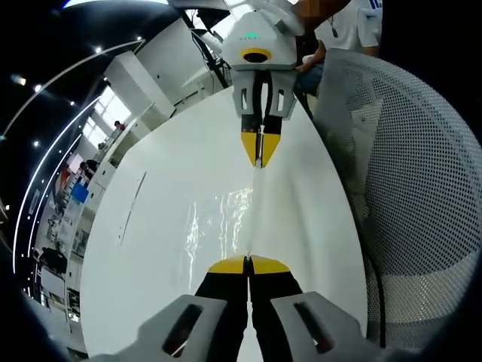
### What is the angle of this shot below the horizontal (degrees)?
45

